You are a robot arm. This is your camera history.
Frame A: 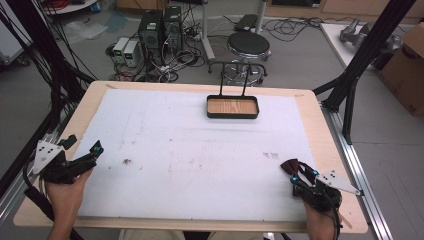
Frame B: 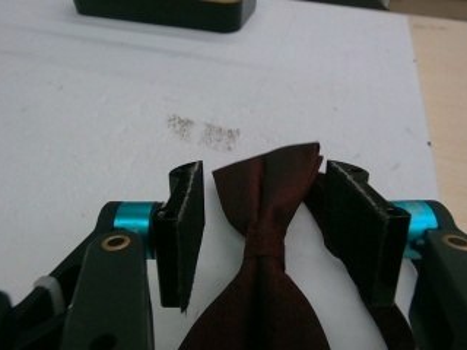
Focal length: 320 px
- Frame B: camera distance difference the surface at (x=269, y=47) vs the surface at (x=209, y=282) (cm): 16.8
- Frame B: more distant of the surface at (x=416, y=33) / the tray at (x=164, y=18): surface at (x=416, y=33)
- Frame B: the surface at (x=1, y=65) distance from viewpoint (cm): 27.0
